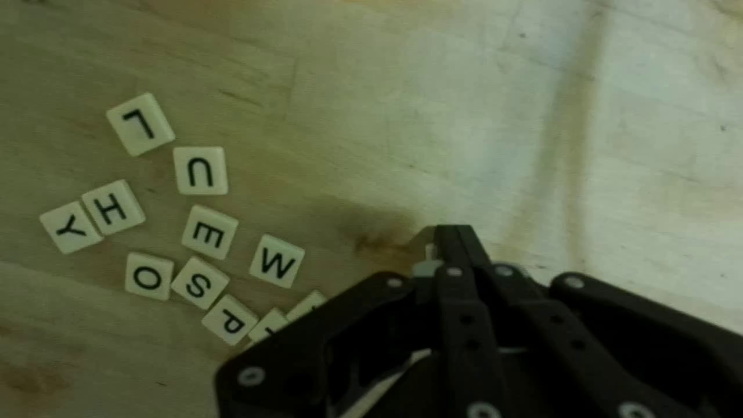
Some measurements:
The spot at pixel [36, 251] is 0 cm above the table.
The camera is 16 cm above the table.
